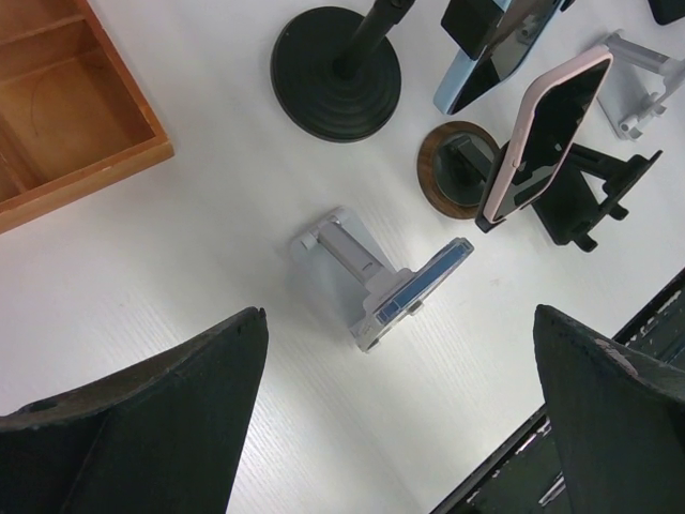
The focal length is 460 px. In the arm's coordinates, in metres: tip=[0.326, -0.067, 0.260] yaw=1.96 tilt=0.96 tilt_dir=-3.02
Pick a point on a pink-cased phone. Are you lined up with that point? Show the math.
Pink-cased phone: pixel (598, 56)
Where the gripper would land if lowered straight down: (294, 289)
Error right in the image: about 0.168 m
Error up in the image: about 0.148 m
Image right, in the arm's axes = (cos(yaw), sin(yaw)) = (cos(1.96), sin(1.96)) = (-0.379, 0.925)
Image up, in the arm's axes = (-sin(yaw), cos(yaw)) = (-0.925, -0.379)
Move = error right * image right + error up * image up = 0.168 * (-0.379, 0.925) + 0.148 * (-0.925, -0.379) = (-0.201, 0.099) m
Target = tip + move = (0.326, -0.067) + (-0.201, 0.099) = (0.125, 0.032) m
Distance to move = sqrt((-0.201)^2 + 0.099^2) = 0.224 m
Lined up (within 0.02 m)? 0.224 >= 0.02, so no
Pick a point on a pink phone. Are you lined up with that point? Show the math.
Pink phone: pixel (561, 95)
Where the gripper would land if lowered straight down: (294, 289)
Error right in the image: about 0.148 m
Error up in the image: about 0.125 m
Image right, in the arm's axes = (cos(yaw), sin(yaw)) = (cos(1.96), sin(1.96)) = (-0.379, 0.925)
Image up, in the arm's axes = (-sin(yaw), cos(yaw)) = (-0.925, -0.379)
Move = error right * image right + error up * image up = 0.148 * (-0.379, 0.925) + 0.125 * (-0.925, -0.379) = (-0.172, 0.090) m
Target = tip + move = (0.326, -0.067) + (-0.172, 0.090) = (0.154, 0.023) m
Distance to move = sqrt((-0.172)^2 + 0.090^2) = 0.194 m
Lined up (within 0.02 m)? 0.194 >= 0.02, so no
